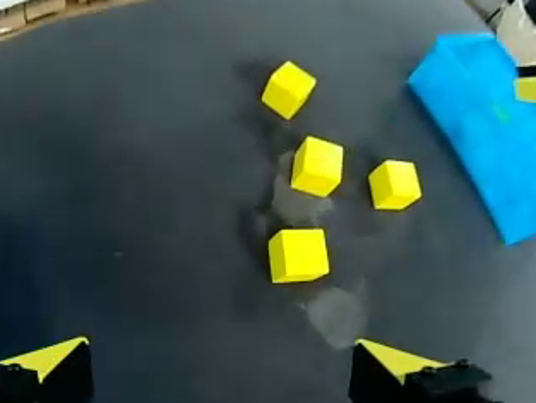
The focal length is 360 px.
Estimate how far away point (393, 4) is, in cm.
42.5
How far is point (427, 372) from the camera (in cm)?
7.8
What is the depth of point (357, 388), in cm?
10.7
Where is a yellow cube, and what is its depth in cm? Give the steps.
Position in the image: (297, 249)
Edge pixels: (298, 228), (298, 282)
Apparent span = 282 - 228 = 54 px
True span ≈ 3.4 cm
Depth = focal length · true span / apparent span = 360 · 3.4 / 54 = 22.7 cm
